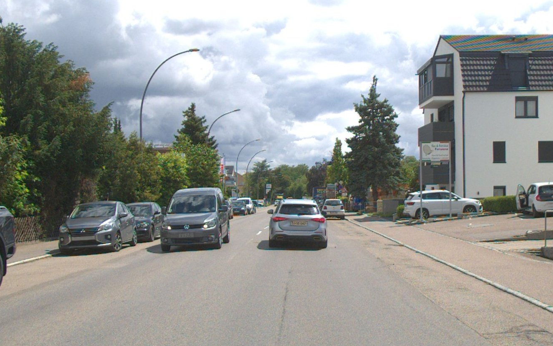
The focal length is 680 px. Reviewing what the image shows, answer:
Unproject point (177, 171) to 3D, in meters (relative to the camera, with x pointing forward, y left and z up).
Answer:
(49.23, 7.09, 0.09)

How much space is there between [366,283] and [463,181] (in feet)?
112

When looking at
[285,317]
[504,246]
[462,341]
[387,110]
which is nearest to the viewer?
[462,341]

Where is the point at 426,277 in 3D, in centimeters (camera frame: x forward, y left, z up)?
(1307, -294, -194)

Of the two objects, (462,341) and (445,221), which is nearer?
(462,341)

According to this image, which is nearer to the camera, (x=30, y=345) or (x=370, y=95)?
(x=30, y=345)

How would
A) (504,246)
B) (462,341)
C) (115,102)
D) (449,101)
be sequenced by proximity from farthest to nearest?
1. (449,101)
2. (115,102)
3. (504,246)
4. (462,341)

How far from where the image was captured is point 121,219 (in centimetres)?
2099

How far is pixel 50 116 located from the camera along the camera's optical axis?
24.9 meters

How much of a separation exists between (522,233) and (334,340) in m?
18.0

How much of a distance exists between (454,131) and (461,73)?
3.87 m

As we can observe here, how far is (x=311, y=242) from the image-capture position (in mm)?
19939

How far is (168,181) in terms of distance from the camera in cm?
4882

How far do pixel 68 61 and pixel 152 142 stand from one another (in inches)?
543

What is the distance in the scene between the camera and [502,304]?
9.78m

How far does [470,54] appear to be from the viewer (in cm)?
4490

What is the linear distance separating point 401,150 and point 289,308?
58.1 m

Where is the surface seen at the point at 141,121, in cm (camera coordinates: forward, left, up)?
(4042, 790, 287)

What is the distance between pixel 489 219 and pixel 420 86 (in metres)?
21.2

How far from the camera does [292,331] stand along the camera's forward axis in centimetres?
786

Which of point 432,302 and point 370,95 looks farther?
point 370,95

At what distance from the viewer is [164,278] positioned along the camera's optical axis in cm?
1300

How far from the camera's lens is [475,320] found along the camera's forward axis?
27.9 ft
